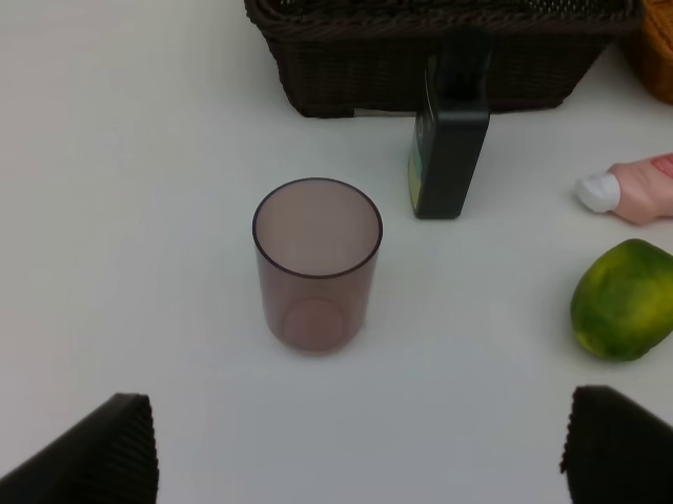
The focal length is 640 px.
Operator: Find the depth of the dark green bottle at (452,138).
Robot: Depth: 16.9 inches.
Operator: How far does point (270,452) sit from the green fruit at (626,299)?
Robot: Approximately 9.3 inches.
Operator: What distance separates the cup at (317,264) from the camera?
Robot: Somewhere near 15.9 inches.
Operator: Does the camera see point (554,287) at a greater distance than the green fruit at (626,299)?
Robot: yes
Operator: Tell me: point (270,452) or point (126,146), which is nearer the camera?
Robot: Going with point (270,452).
